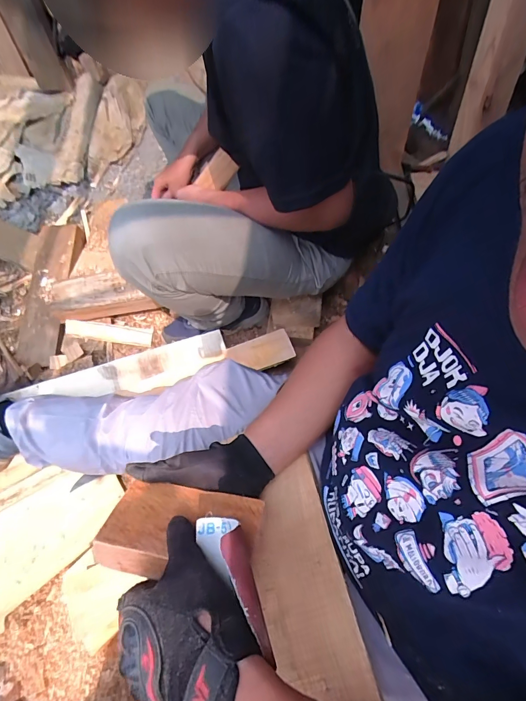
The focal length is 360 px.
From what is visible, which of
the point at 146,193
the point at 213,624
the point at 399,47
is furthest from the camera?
the point at 146,193

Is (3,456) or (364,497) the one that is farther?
(3,456)

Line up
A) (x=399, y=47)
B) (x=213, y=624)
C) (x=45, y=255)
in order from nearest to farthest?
(x=213, y=624) → (x=399, y=47) → (x=45, y=255)

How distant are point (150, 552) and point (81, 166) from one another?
4.614 ft

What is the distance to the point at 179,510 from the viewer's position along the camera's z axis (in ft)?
1.32

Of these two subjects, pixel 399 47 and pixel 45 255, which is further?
pixel 45 255

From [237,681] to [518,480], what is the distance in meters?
0.22

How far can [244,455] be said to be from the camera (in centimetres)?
44.9

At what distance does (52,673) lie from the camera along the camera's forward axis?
66.9 cm

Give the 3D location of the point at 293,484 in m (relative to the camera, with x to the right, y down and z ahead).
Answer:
(0.038, 0.171, 0.459)

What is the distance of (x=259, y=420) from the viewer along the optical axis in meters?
0.47

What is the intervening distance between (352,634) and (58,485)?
69.7cm

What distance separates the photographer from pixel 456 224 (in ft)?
0.91

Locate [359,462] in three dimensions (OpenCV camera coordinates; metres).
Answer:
(0.092, 0.107, 0.346)

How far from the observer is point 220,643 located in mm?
255

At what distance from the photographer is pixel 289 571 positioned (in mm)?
389

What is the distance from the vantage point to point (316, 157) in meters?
0.48

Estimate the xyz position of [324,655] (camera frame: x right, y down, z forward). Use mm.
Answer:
(56, 277, 329)

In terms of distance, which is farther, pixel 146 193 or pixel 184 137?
pixel 146 193

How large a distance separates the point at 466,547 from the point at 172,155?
1.04 metres

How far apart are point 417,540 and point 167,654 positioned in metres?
0.20

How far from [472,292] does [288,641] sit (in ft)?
1.17

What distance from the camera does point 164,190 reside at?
89.4 centimetres
